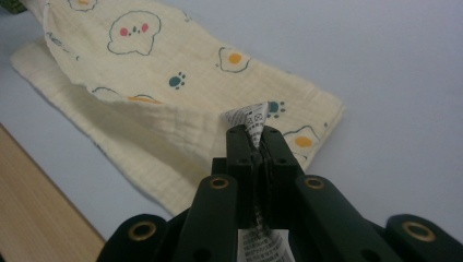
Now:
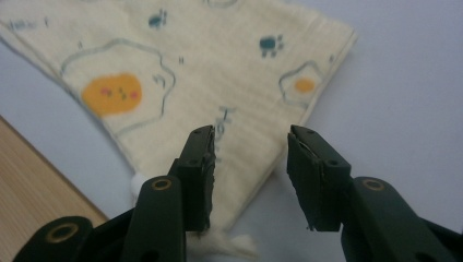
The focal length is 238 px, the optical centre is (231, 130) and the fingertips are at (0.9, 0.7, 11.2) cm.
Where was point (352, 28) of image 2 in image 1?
[341, 101]
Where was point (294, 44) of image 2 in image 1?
[294, 109]
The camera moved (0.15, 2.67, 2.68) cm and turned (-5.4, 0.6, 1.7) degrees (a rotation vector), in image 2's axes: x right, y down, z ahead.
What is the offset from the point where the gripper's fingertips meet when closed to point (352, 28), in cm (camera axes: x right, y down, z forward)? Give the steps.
In image 1: (341, 101)
Lens distortion: small
With the camera's turn undone = (341, 101) rotated by (5.4, -0.6, -1.7) degrees = (339, 75)
Shift in y = 75 − 28 = 47 px
Pixels from centre = 75 − 130 = -55 px
Depth = (focal length × move down − pixels from centre × move ahead) / shift = (238 × 2.67 − (-55) × 2.68) / 47 = (635.46 − (-147.4)) / 47 = 782.86 / 47 = 16.7 cm
Right of the camera = (x − centre x) × depth / focal length = (352 − 231) × 16.7 / 238 = 8.5 cm
Down from the camera = (y − centre y) × depth / focal length = (28 − 130) × 16.7 / 238 = -7.2 cm
Offset = (right, down, depth) − fingertips = (8.5, -7.2, 16.7) − (0.9, 0.7, 11.2) = (7.6, -7.9, 5.5) cm
Between the fingers? no
